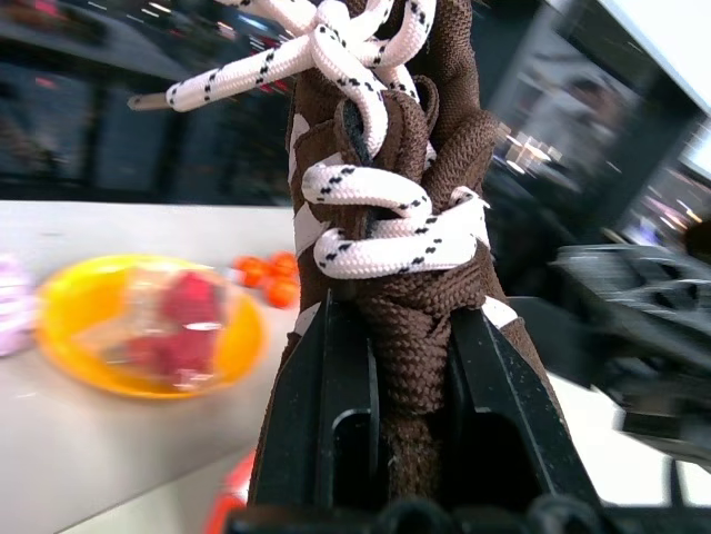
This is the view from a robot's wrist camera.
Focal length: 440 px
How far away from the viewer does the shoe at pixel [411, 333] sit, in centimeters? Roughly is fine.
7 centimeters
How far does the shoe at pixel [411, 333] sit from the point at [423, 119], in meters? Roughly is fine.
0.04 meters
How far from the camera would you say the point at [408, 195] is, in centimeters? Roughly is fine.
7 centimeters
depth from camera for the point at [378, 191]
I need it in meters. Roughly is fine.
0.07 meters
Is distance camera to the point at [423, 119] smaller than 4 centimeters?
nope
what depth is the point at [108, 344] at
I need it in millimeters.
356 millimeters
